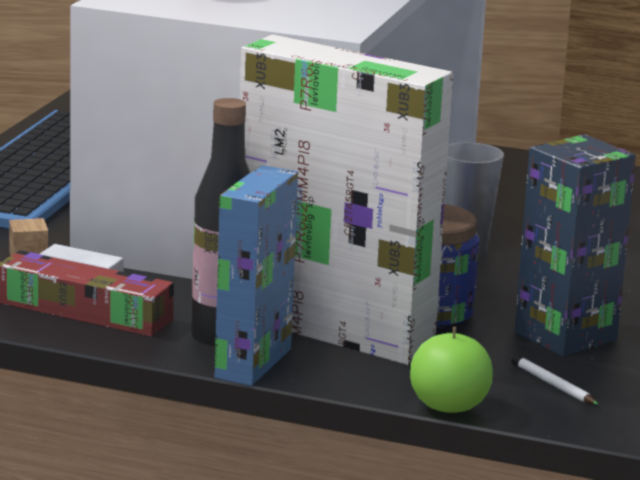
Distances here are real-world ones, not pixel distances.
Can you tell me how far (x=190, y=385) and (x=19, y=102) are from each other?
306.6 cm

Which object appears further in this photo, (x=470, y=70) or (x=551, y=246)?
(x=470, y=70)

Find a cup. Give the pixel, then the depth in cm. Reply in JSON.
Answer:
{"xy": [474, 183], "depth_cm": 228.5}

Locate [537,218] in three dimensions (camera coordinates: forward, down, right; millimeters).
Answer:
(2088, -20, 205)

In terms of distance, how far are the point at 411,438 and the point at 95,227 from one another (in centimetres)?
45.9

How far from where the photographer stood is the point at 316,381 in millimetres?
2022

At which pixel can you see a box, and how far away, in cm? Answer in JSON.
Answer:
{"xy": [355, 186], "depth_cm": 203.5}

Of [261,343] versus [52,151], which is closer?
[261,343]

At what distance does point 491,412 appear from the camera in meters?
1.977

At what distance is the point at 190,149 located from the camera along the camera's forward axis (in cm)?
219.0

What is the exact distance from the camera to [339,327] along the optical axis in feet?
6.862

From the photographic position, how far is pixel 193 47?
2153 millimetres

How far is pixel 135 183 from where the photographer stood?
2.222 meters

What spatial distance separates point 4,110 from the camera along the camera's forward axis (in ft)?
16.455

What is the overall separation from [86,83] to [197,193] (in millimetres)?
219

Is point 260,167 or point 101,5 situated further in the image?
point 101,5

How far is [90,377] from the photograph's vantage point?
2059 mm

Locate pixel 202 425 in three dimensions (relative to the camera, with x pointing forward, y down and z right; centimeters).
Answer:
(384.0, 32.1, -20.3)

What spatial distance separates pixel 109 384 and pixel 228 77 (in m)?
0.325
